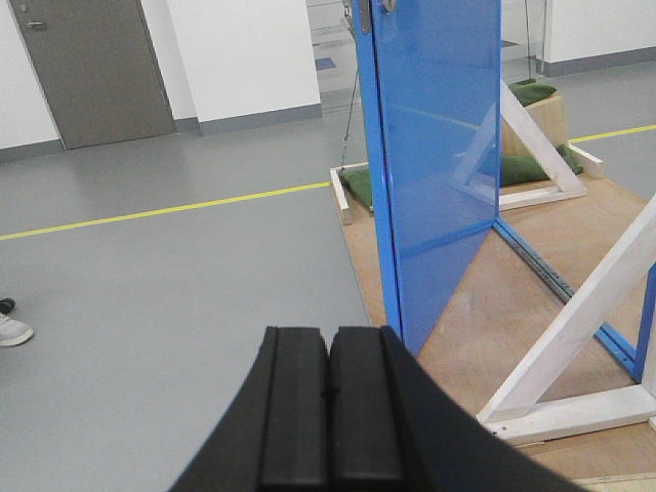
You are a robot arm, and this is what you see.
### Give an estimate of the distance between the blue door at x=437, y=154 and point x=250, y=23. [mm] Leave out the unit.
2813

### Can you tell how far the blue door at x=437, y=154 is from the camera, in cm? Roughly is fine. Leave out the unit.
133

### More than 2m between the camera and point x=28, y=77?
Yes

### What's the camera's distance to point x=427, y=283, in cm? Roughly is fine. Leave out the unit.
140

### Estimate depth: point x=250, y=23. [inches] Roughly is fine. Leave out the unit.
145

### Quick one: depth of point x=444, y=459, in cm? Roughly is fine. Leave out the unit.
7

